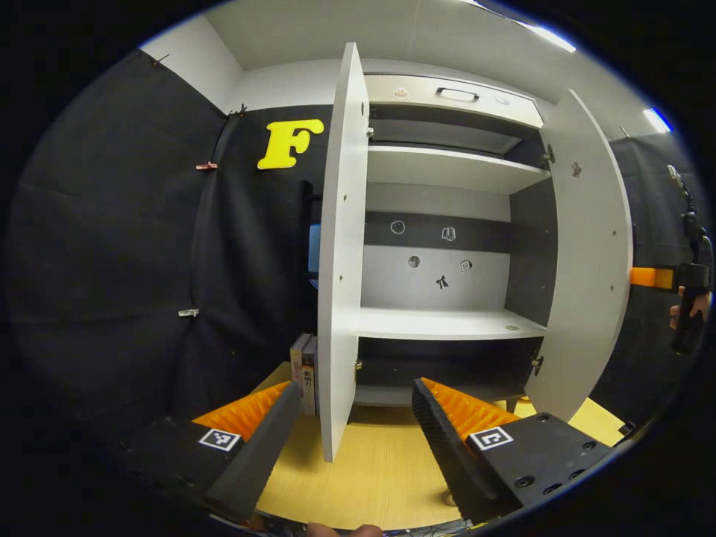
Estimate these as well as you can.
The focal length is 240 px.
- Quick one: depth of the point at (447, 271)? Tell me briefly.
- Its depth is about 73.2 cm.
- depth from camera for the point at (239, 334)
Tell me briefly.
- About 94.0 cm from the camera.
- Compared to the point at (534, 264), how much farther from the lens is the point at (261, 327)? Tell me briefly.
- 41.2 cm behind.
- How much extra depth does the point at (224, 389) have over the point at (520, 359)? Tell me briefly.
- It's 38.2 cm deeper.
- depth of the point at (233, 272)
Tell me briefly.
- About 92.9 cm from the camera.
